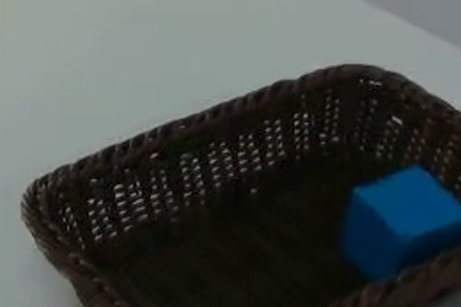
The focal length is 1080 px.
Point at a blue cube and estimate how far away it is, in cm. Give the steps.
Pixel: (406, 219)
Edges: (342, 247), (451, 195)
Span in pixels = sqrt((451 - 342)^2 + (247 - 195)^2) = 121 px
Real span: about 7.1 cm
Distance = focal length * real span / span in pixels = 1080 * 7.1 / 121 = 63.4 cm
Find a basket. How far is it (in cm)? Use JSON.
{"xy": [194, 233], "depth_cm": 69.8}
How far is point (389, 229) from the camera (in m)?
0.619
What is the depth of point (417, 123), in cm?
72.1
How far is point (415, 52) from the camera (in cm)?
90.4
